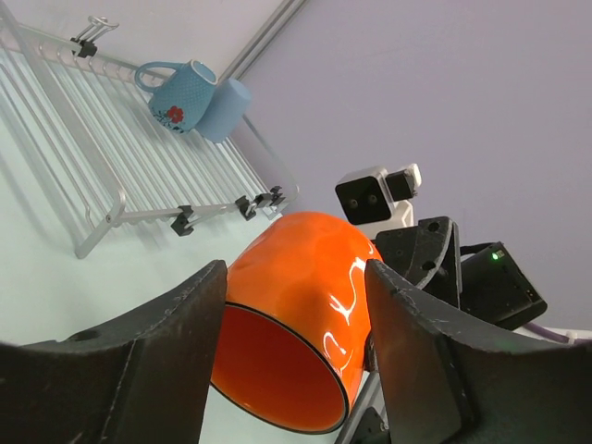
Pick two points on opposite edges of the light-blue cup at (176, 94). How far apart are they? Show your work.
Physical span ~ 10.6 cm
Endpoints: (175, 63), (178, 132)
Span in pixels = sqrt((178 - 175)**2 + (132 - 63)**2) = 69 px
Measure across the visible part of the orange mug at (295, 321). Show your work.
Physical span ~ 11.5 cm
Endpoints: (279, 426), (313, 213)
Span in pixels = sqrt((313 - 279)**2 + (426 - 213)**2) = 216 px
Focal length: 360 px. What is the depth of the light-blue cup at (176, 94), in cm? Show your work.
Depth = focal length * physical span / span in pixels = 360 * 10.6 / 69 = 55.3 cm
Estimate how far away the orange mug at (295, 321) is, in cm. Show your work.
Depth = focal length * physical span / span in pixels = 360 * 11.5 / 216 = 19.2 cm
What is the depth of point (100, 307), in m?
0.37
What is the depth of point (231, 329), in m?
0.20
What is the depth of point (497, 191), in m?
0.68
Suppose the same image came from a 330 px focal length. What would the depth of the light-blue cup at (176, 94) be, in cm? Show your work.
Depth = focal length * physical span / span in pixels = 330 * 10.6 / 69 = 50.7 cm
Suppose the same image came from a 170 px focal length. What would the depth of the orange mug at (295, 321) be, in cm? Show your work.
Depth = focal length * physical span / span in pixels = 170 * 11.5 / 216 = 9.1 cm
